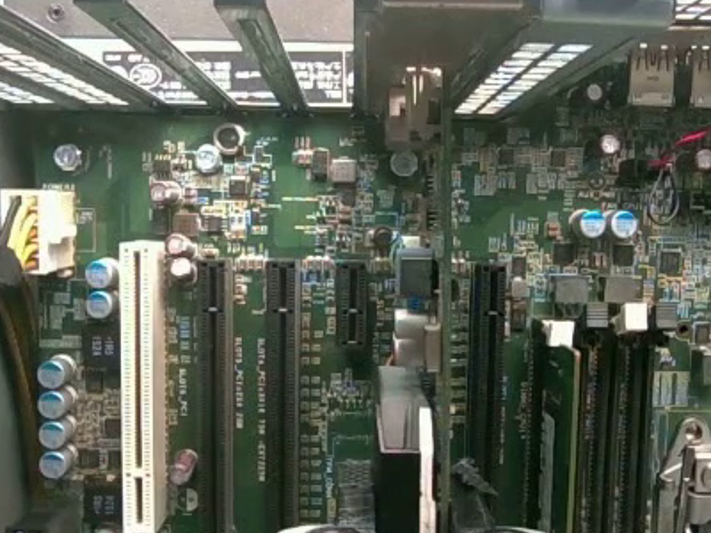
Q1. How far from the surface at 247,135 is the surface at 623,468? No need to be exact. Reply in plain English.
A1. It comes to 6 inches.

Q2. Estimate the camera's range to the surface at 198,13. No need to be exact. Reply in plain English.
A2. The surface at 198,13 sits about 4 inches away.

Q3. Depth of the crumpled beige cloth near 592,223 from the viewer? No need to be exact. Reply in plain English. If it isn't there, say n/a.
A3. n/a

